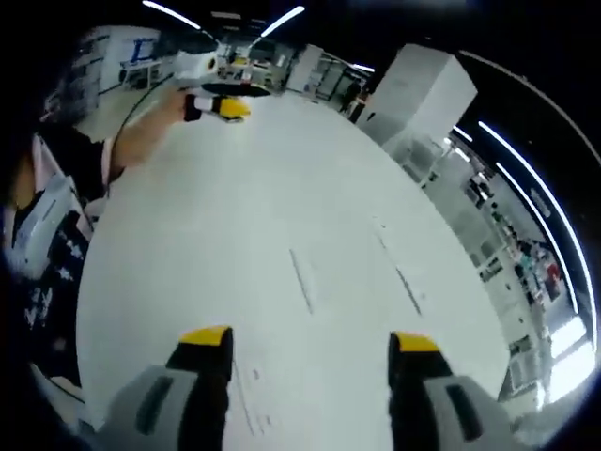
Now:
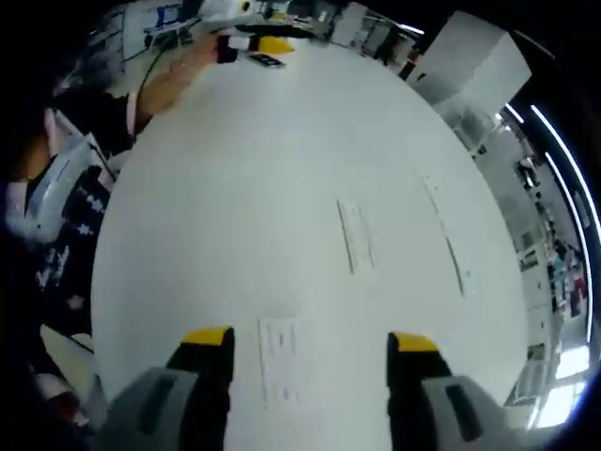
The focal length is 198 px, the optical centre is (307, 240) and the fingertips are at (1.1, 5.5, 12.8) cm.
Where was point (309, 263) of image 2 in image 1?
[270, 308]
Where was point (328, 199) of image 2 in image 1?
[283, 250]
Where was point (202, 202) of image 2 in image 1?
[173, 255]
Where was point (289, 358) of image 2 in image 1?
[264, 389]
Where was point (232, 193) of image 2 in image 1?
[199, 246]
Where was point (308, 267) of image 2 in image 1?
[269, 311]
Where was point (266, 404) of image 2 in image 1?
[251, 430]
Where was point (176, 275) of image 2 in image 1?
[153, 321]
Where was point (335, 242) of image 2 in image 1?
[292, 287]
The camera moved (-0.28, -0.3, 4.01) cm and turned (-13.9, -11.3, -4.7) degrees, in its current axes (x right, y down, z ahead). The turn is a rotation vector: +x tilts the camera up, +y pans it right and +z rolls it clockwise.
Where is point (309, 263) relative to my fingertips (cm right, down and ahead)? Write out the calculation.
Match in image 1: (270, 308)
Lens distortion: small
Corrected for the turn = (270, 308) rotated by (13.9, 11.3, 4.7) degrees = (307, 255)
Parallax in y = 255 - 263 = -8 px, too small to triangulate
Estimated depth ≈ 22.0 cm
Right of the camera = (x - centre x) · depth / focal length = (309 - 307) · 22.0 / 198 = 0.2 cm
Down from the camera = (y - centre y) · depth / focal length = (263 - 240) · 22.0 / 198 = 2.6 cm
Offset = (right, down, depth) - fingertips = (0.2, 2.6, 22.0) - (1.1, 5.5, 12.8) = (-0.9, -2.9, 9.2) cm
Between the fingers? no
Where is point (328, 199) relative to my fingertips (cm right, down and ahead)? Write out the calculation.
Match in image 1: (283, 250)
Lens distortion: small
Corrected for the turn = (283, 250) rotated by (13.9, 11.3, 4.7) degrees = (324, 201)
Parallax in x = 324 - 328 = -4 px, too small to triangulate
Estimated depth ≈ 26.4 cm
Right of the camera = (x - centre x) · depth / focal length = (328 - 307) · 26.4 / 198 = 2.8 cm
Down from the camera = (y - centre y) · depth / focal length = (199 - 240) · 26.4 / 198 = -5.5 cm
Offset = (right, down, depth) - fingertips = (2.8, -5.5, 26.4) - (1.1, 5.5, 12.8) = (1.7, -11.0, 13.6) cm
Between the fingers? no
